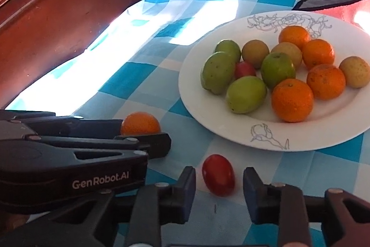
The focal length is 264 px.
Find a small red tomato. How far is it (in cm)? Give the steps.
Pixel: (218, 174)
Opposite edges: (202, 179), (234, 171)
Apparent size = sqrt((234 - 202)**2 + (179 - 171)**2) = 33 px
Actual size ~ 2.0 cm
Depth = focal length * actual size / apparent size = 264 * 2.0 / 33 = 16.0 cm
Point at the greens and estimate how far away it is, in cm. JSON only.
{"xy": [246, 95], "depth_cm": 19.9}
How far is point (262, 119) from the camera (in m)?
0.20
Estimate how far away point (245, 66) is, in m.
0.23
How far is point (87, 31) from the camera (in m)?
0.39
